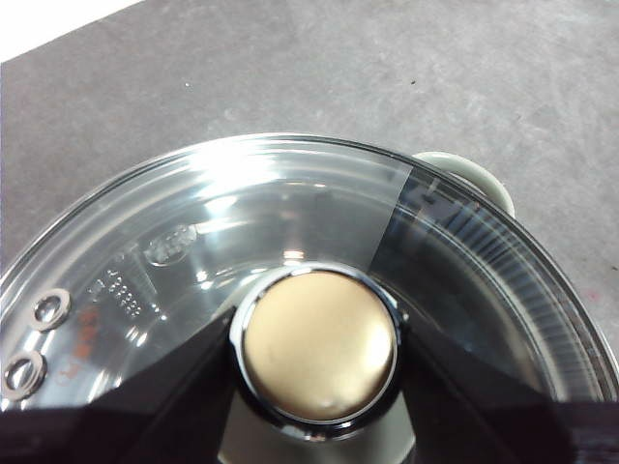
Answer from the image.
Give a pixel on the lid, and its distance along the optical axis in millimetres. <291, 207>, 208 millimetres
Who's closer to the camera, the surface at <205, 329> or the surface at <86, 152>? The surface at <205, 329>
